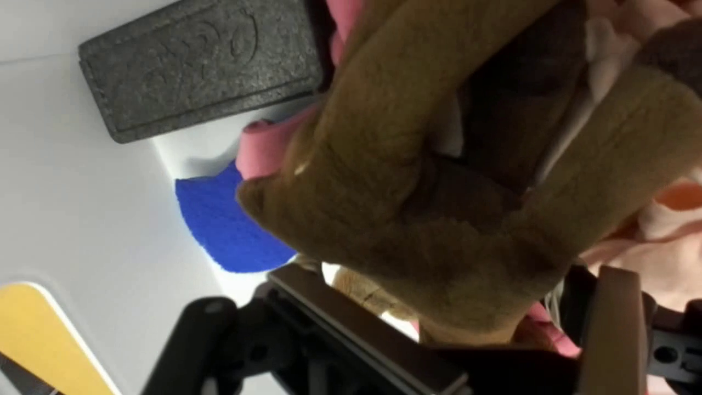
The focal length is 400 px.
Tell me if the point at x=632, y=168 is farther away than the dark grey block at x=203, y=68. Yes or no? Answer: no
what is distance of the point at x=67, y=186 to the camera
[cm] Digits only. Answer: 20.4
From the camera's point of view, how much farther is the point at x=227, y=222 than the point at x=630, y=20? [cm] Digits only. Answer: 11.4
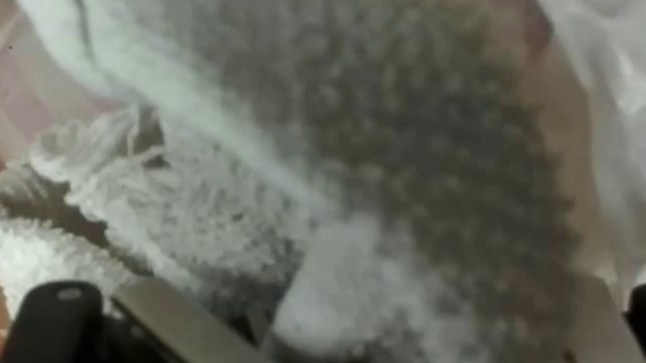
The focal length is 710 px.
what is distance of the cloth at x=280, y=34 to the camera
[cm] Digits only. Answer: 10.3
